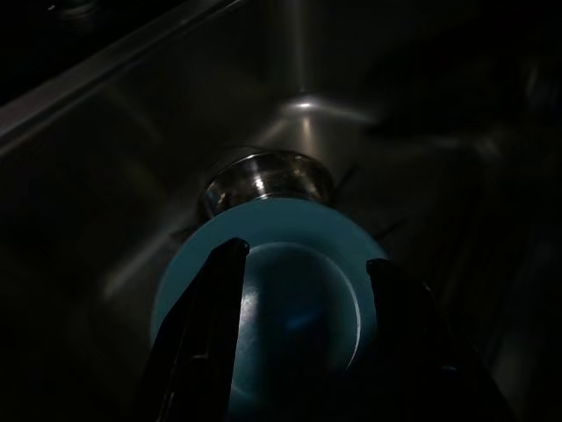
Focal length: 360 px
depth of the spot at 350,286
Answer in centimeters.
Approximately 25.7 centimeters.
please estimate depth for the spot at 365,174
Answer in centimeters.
Its depth is about 47.0 centimeters.
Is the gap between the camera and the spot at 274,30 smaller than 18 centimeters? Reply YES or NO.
NO
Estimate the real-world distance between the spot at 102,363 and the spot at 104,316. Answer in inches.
Estimated: 1.9 inches.
